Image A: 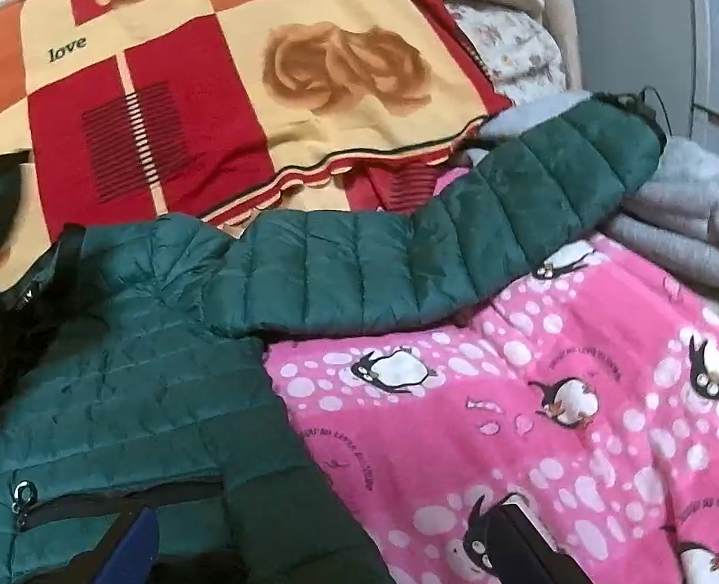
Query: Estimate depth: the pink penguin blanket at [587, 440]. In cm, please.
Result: 21.3 cm
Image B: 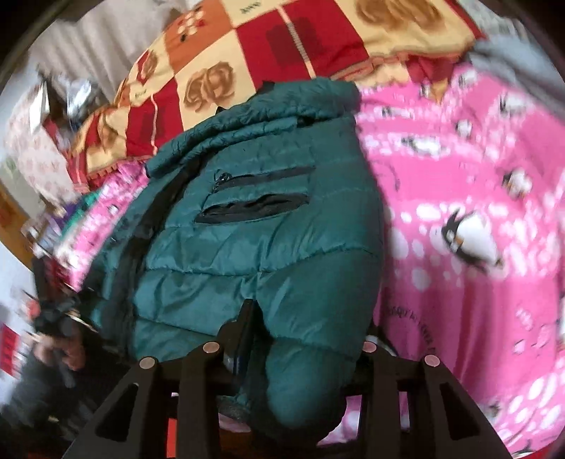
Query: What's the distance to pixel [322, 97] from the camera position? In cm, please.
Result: 27.4 cm
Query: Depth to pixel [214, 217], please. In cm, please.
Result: 18.1 cm
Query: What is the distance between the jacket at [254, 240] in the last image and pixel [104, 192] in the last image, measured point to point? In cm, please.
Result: 77.1 cm
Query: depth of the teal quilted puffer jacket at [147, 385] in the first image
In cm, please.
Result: 23.8 cm
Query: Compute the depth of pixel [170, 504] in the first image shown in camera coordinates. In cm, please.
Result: 15.5 cm
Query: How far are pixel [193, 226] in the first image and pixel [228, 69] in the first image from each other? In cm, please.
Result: 21.2 cm
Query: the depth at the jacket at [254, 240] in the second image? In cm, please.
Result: 14.2 cm
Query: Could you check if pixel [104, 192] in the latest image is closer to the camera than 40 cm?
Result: no
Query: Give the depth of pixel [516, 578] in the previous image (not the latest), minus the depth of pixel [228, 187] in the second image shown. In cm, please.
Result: -12.7 cm
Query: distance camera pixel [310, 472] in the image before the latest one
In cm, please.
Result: 17.2 cm
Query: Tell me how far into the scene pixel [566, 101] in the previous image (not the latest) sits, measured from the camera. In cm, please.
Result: 45.3 cm
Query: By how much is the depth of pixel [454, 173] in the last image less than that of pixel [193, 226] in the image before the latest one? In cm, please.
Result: 27.3 cm
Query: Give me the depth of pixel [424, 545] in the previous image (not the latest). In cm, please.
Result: 16.1 cm
